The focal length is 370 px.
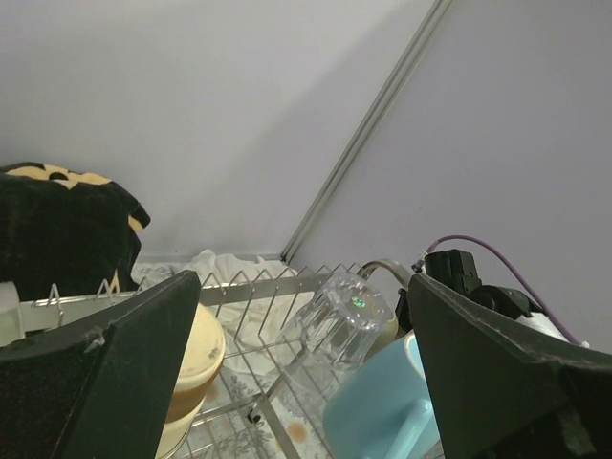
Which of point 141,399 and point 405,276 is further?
point 405,276

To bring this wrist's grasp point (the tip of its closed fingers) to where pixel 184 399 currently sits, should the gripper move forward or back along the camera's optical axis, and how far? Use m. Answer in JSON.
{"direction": "forward", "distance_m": 0.058}

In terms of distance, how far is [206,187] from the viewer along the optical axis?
0.83m

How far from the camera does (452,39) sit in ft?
2.69

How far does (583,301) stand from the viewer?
645 mm

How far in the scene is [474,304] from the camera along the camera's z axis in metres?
0.11

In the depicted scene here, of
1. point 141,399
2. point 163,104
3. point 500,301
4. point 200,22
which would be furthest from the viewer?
point 163,104

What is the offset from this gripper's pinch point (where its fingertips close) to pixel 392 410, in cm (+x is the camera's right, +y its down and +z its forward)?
(6.4, 10.7, 11.5)

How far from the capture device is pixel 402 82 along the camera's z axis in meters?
0.91

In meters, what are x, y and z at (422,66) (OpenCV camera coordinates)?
(0.269, -0.399, 0.872)

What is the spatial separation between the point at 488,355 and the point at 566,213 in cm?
72.5

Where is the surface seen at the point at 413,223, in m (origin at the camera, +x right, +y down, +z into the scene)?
(0.250, -0.028, 0.885)

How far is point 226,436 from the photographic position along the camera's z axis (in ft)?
2.02

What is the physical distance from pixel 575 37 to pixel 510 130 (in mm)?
180

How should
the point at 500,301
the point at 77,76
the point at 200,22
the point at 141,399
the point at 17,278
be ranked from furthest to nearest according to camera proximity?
the point at 200,22 > the point at 77,76 > the point at 500,301 > the point at 17,278 > the point at 141,399

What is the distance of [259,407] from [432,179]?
60.7 centimetres

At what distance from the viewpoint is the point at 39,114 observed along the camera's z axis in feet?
1.84

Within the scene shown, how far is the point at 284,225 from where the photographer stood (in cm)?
108.2

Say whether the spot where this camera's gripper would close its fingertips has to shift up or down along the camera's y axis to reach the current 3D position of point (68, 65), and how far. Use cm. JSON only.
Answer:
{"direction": "up", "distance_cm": 26.9}

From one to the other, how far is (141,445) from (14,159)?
2.175ft

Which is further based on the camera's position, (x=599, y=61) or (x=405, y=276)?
(x=599, y=61)

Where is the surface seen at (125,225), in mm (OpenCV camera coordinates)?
(-298, -16, 602)

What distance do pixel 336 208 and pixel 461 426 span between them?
967 millimetres

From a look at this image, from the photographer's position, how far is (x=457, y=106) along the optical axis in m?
0.81

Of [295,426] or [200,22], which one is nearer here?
[200,22]

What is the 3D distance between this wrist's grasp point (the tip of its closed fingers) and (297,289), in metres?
0.29

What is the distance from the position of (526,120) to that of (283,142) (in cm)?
50.6
